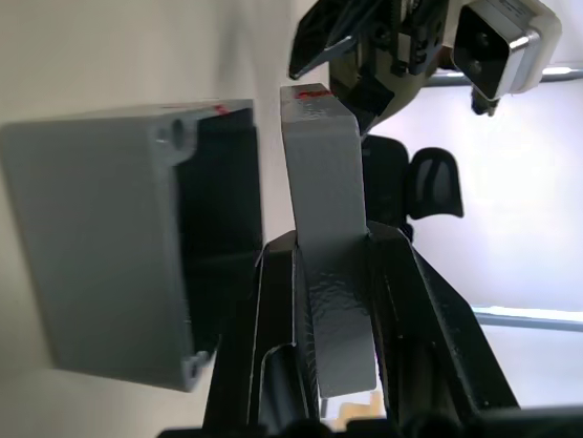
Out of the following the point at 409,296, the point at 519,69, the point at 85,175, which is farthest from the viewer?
the point at 519,69

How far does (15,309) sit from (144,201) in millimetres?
49

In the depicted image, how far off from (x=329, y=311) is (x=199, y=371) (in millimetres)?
44

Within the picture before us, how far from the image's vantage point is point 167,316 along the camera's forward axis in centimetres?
10.2

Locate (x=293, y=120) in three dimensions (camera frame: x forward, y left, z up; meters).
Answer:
(0.086, 0.000, 0.021)

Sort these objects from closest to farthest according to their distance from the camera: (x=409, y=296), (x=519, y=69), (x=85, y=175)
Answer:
(x=409, y=296)
(x=85, y=175)
(x=519, y=69)

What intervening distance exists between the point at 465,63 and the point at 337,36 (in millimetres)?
68

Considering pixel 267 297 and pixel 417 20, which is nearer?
pixel 267 297

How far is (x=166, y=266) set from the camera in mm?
99

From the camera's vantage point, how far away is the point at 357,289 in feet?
0.299

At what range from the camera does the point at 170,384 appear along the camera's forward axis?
0.109m

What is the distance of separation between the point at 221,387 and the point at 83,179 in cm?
6.4

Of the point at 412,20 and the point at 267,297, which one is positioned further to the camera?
the point at 412,20

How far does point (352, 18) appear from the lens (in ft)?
0.660

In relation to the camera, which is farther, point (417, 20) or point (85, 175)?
point (417, 20)

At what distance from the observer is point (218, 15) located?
0.246 m

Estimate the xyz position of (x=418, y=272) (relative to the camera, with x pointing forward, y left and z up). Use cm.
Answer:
(7.3, -2.3, -1.0)

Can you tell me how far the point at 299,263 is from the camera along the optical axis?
0.086 metres

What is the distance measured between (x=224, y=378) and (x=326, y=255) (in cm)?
3.6

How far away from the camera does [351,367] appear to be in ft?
0.327

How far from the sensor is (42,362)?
0.117m

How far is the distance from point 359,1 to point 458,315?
17.9cm

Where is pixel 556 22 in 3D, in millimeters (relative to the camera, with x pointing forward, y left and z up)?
(185, -122, 90)
